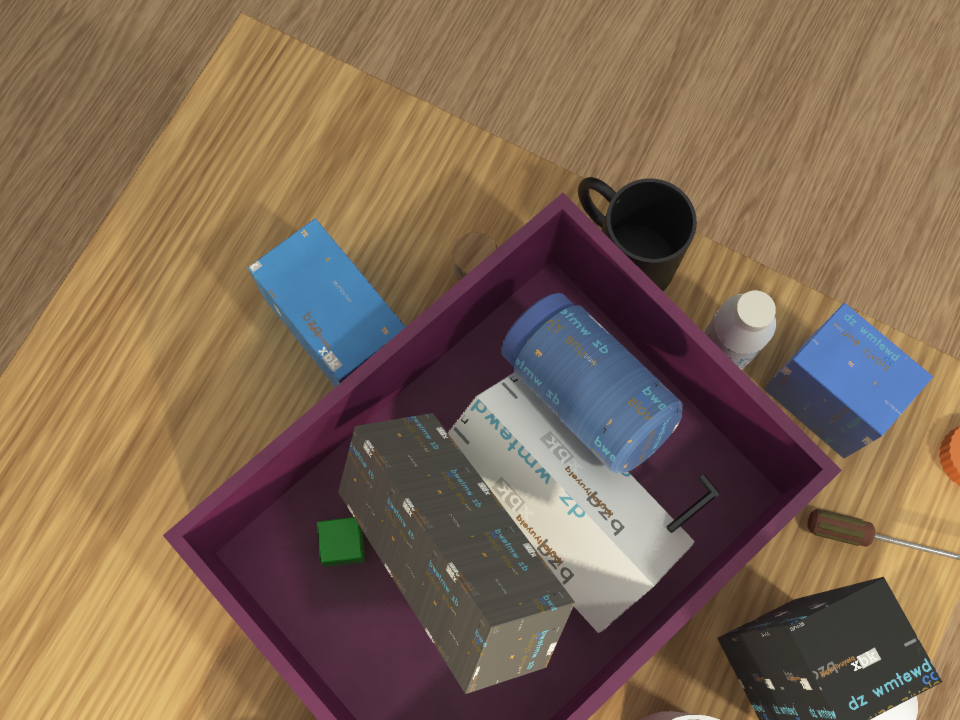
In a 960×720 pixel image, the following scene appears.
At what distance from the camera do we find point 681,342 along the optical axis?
0.913m

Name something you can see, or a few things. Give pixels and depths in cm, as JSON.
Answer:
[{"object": "cube", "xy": [340, 542], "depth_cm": 92.8}, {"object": "screwdriver", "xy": [858, 532], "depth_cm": 94.9}]

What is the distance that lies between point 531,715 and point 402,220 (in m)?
0.437

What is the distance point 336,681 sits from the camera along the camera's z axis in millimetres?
931

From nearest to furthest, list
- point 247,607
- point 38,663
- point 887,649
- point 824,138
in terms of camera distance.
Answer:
point 887,649 → point 247,607 → point 38,663 → point 824,138

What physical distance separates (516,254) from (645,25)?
1.147m

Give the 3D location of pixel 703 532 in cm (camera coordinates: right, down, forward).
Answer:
(18.5, 14.3, 96.6)

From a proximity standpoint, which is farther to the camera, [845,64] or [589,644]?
[845,64]

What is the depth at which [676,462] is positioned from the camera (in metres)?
0.982

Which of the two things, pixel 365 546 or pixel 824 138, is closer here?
pixel 365 546

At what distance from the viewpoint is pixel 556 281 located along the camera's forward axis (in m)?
1.023

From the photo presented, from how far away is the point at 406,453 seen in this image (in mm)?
849

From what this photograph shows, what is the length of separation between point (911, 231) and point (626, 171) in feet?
1.507

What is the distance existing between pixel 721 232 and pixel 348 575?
1.081 metres

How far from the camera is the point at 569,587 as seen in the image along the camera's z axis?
900mm

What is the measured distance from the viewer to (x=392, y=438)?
2.817ft

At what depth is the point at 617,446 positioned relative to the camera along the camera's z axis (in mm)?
851

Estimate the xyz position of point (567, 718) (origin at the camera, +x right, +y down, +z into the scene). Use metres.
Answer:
(0.061, 0.251, 0.816)
